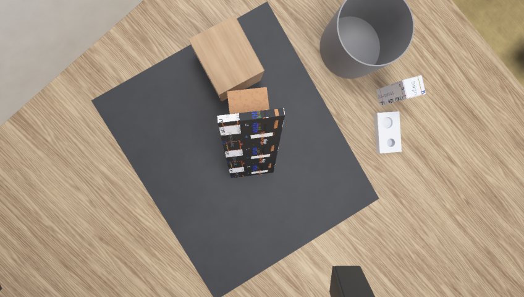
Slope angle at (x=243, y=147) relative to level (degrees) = 66 deg
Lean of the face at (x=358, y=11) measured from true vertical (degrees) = 3 deg
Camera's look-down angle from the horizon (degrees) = 85 deg
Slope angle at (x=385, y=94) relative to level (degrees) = 90 deg
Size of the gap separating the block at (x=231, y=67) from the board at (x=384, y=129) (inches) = 8.2 inches
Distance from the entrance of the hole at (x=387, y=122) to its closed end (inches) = 0.2 inches
